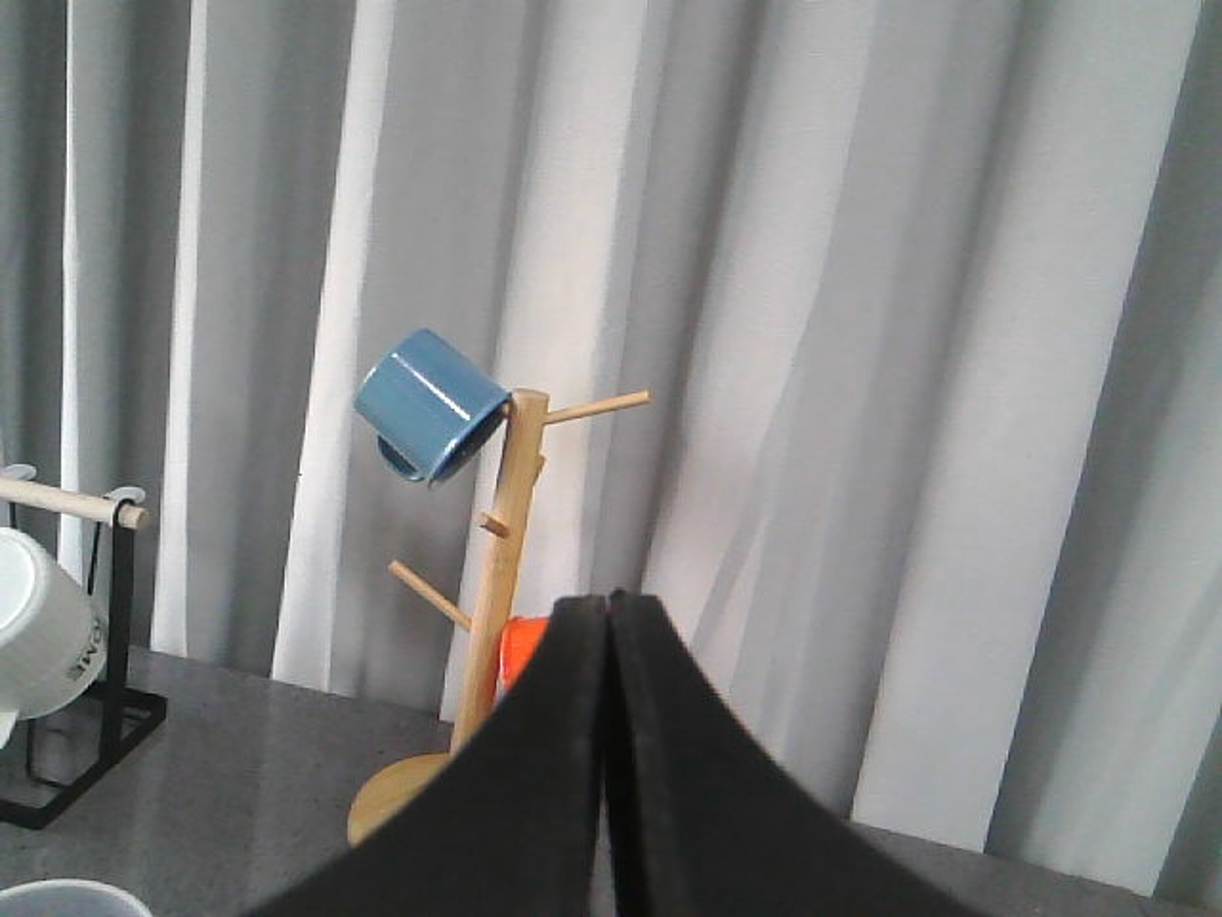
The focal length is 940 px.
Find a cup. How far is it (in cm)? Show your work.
Location: (430, 405)
Opposite edges: (372, 368), (475, 450)
Span in the image = sqrt((475 - 372)**2 + (450 - 368)**2) = 132 px
Actual span ~ 7.6 cm
Distance from the camera = focal length * actual span / span in the image = 940 * 7.6 / 132 = 54.1 cm
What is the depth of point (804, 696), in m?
0.692
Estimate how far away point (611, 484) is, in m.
0.677
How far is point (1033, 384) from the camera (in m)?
0.589
